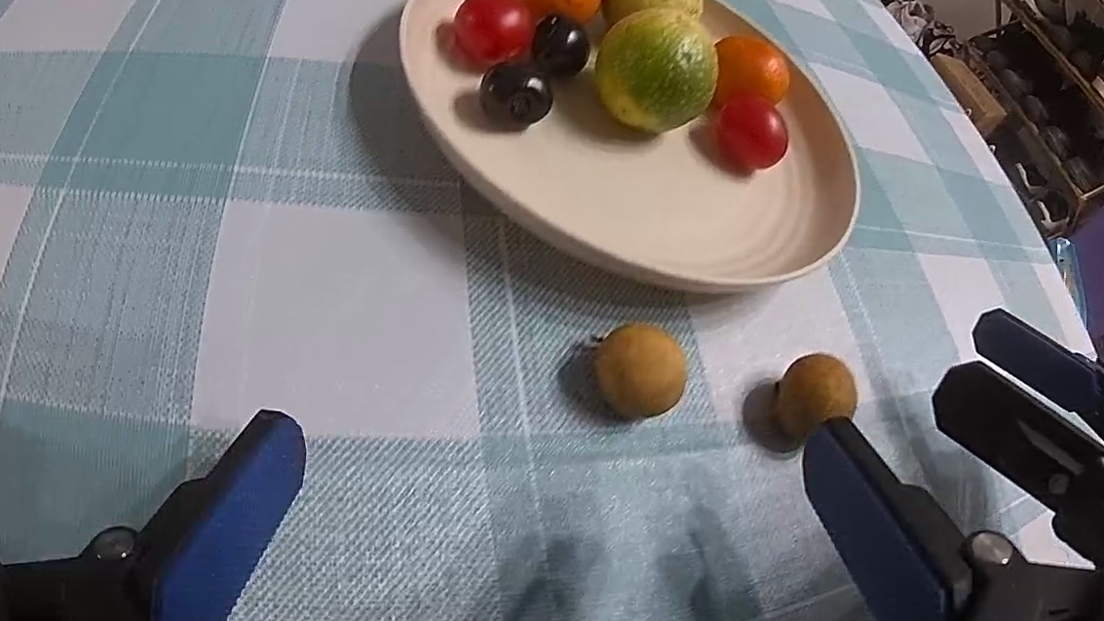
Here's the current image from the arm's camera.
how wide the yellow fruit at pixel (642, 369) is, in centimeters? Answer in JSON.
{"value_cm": 2.8}
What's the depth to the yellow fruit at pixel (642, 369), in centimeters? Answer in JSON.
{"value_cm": 17.6}
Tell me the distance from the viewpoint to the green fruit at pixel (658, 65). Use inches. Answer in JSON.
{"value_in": 9.3}
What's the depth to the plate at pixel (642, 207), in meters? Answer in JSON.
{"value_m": 0.247}
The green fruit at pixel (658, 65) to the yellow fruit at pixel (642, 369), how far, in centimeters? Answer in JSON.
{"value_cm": 12.8}
